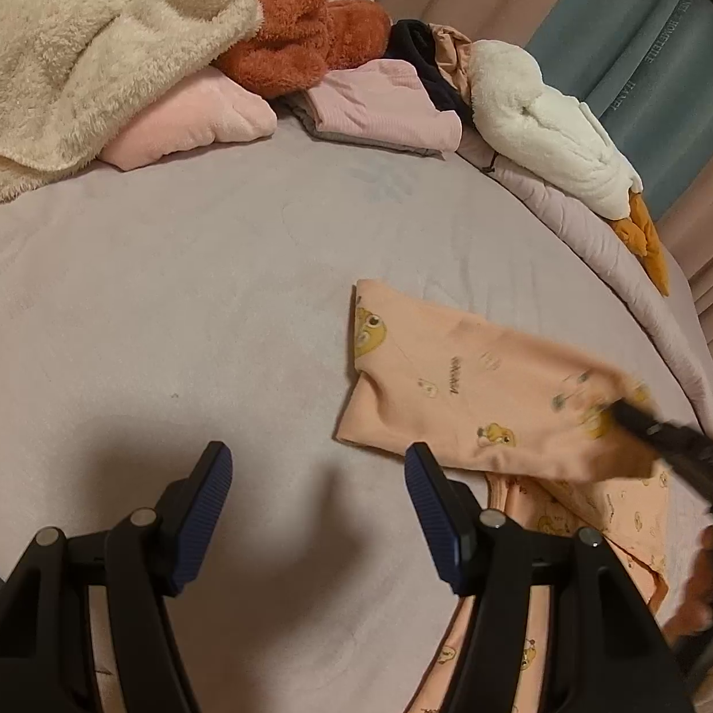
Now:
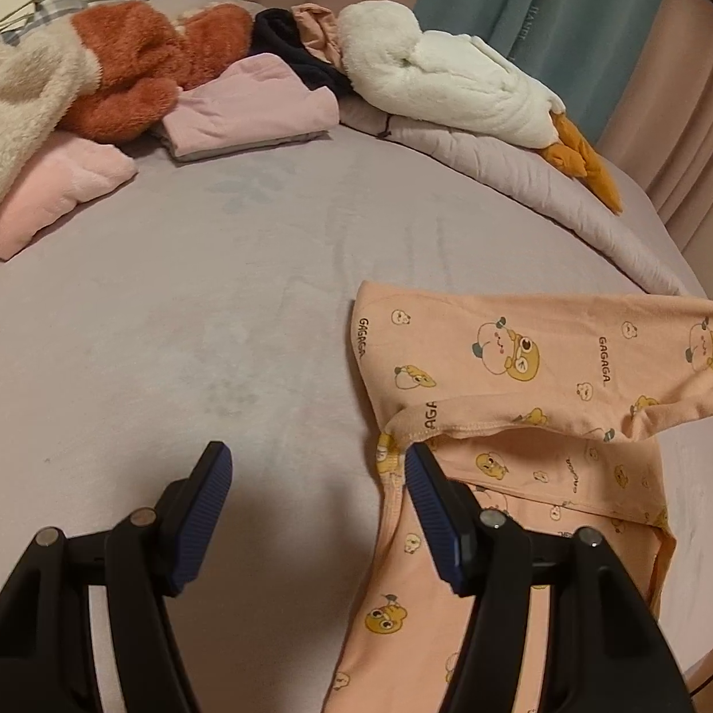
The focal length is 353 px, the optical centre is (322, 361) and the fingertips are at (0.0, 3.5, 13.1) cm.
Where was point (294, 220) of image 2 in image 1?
[423, 227]
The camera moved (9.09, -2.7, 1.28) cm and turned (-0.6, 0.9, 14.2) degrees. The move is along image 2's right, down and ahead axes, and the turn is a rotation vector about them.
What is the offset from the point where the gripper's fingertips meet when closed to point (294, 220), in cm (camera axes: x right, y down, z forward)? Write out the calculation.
In image 1: (423, 227)
Lens distortion: too large to triangulate
Depth by eye ≈ 32.5 cm
Right of the camera ≈ -2.7 cm
Down from the camera ≈ -13.7 cm
Offset = (right, down, depth) − fingertips = (-2.7, -13.7, 32.5) − (0.0, 3.5, 13.1) = (-2.7, -17.2, 19.4) cm
If I closed now, would that point be between the fingertips? no
